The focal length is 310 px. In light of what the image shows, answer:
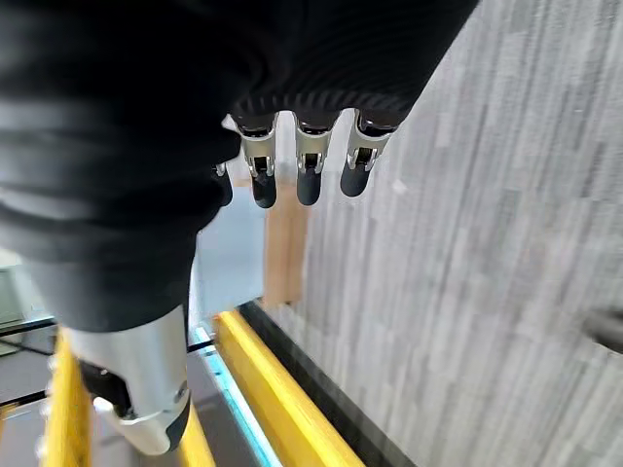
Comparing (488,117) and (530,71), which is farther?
(488,117)

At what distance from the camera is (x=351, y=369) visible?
3.170 ft

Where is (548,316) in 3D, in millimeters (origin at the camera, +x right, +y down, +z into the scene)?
(407, 111, 498)

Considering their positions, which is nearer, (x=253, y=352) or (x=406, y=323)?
(x=406, y=323)

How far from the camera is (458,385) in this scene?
2.177 ft

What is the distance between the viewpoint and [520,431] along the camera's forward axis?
0.57 m

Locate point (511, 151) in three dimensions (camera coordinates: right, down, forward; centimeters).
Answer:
(33.9, -15.3, 48.7)

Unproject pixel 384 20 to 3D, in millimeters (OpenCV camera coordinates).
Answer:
(17, -43, 58)

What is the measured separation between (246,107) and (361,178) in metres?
0.10

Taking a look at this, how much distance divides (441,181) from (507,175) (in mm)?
113

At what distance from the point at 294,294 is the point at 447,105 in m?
0.72

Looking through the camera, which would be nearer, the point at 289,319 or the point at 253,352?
the point at 253,352

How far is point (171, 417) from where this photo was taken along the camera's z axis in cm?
8.0

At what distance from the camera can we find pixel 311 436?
79.9 centimetres

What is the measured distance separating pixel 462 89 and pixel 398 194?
223 mm

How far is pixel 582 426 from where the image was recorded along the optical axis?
486 millimetres

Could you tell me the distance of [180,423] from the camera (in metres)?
0.08

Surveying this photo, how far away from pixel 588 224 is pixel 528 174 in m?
0.11

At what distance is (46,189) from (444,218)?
648 millimetres

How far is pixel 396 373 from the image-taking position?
2.651 ft

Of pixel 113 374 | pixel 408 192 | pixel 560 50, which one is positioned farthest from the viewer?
pixel 408 192

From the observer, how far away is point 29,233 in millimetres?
50

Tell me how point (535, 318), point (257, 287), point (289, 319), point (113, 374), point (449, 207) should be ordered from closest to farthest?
point (113, 374) < point (535, 318) < point (449, 207) < point (257, 287) < point (289, 319)
